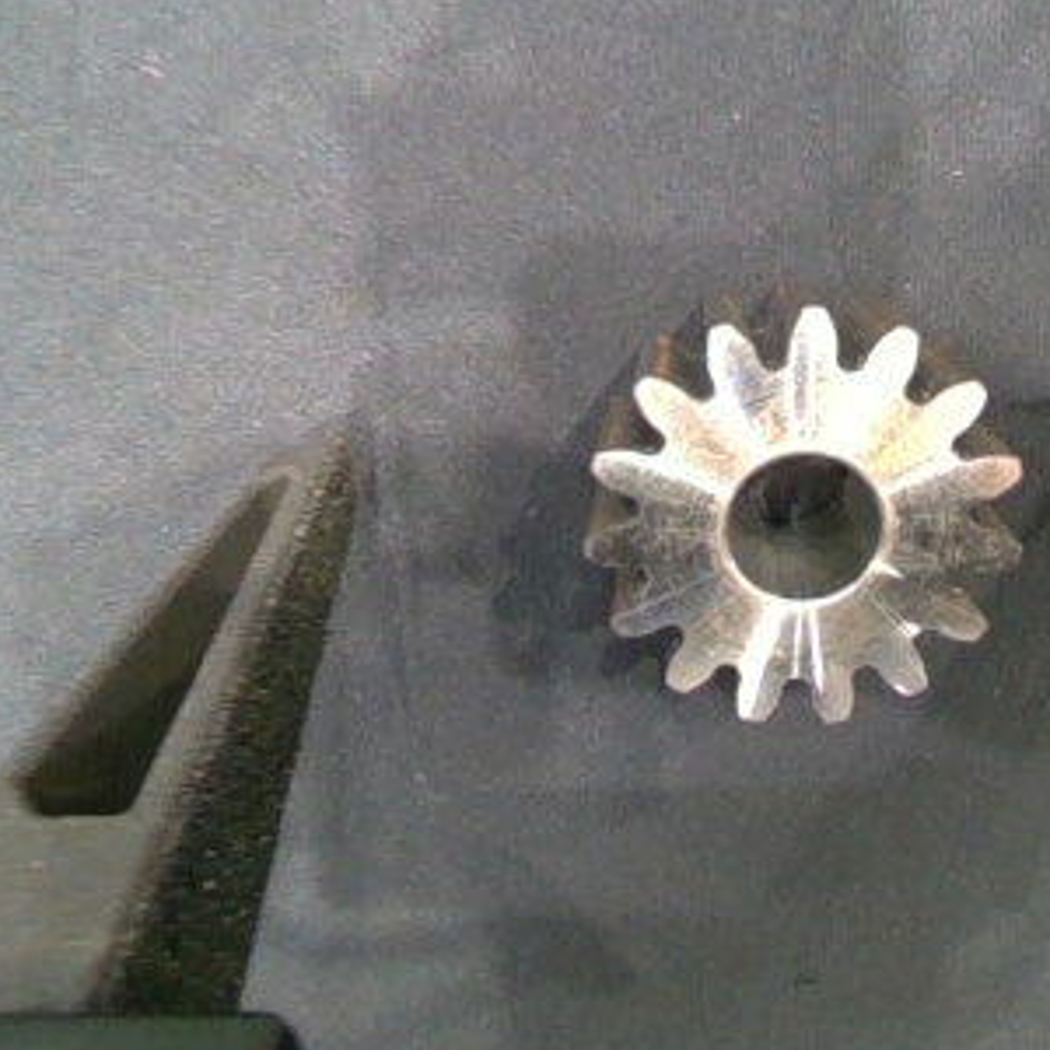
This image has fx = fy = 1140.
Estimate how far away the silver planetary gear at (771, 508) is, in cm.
11.1
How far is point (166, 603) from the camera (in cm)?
9.3
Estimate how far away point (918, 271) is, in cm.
12.3
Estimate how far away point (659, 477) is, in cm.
10.9
